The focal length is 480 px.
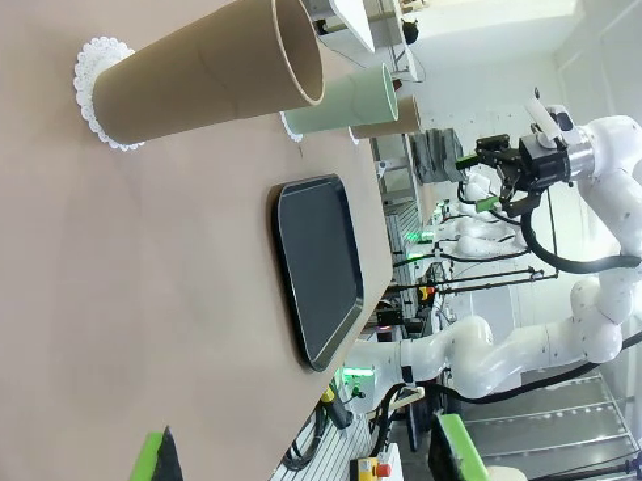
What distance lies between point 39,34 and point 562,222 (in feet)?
13.65

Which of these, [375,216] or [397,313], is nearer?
[375,216]

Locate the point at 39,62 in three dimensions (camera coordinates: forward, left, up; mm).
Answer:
(271, 192, 125)

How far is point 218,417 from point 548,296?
12.085 feet

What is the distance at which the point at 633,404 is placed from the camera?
3.69 metres

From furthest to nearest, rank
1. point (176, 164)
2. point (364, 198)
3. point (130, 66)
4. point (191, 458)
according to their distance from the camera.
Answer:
1. point (364, 198)
2. point (176, 164)
3. point (191, 458)
4. point (130, 66)

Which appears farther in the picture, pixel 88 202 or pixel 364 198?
pixel 364 198

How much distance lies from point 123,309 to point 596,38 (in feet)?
14.78

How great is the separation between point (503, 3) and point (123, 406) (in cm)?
417.4

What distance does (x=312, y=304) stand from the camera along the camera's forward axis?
0.68 metres

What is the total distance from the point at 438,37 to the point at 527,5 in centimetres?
85.4

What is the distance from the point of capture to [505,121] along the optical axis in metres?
3.87

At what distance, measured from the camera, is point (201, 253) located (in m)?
0.44

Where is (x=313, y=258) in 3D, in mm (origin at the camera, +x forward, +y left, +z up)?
(703, 11, -27)

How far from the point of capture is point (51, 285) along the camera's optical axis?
26.5 centimetres

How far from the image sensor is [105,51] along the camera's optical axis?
1.100 ft

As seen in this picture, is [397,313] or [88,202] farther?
[397,313]

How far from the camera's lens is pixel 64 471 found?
0.24 m

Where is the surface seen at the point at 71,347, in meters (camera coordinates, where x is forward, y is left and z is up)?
(0.272, 0.161, -0.068)

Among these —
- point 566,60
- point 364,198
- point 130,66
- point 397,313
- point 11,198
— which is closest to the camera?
point 11,198

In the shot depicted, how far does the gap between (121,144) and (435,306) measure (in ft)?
9.01

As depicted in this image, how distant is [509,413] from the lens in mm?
4285

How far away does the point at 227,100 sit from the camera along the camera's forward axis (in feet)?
0.97
